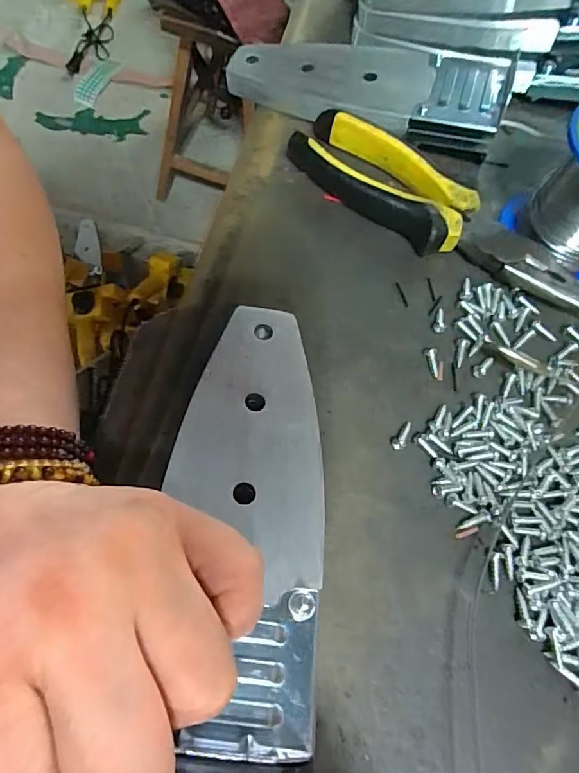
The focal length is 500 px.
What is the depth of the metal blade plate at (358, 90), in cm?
29.5
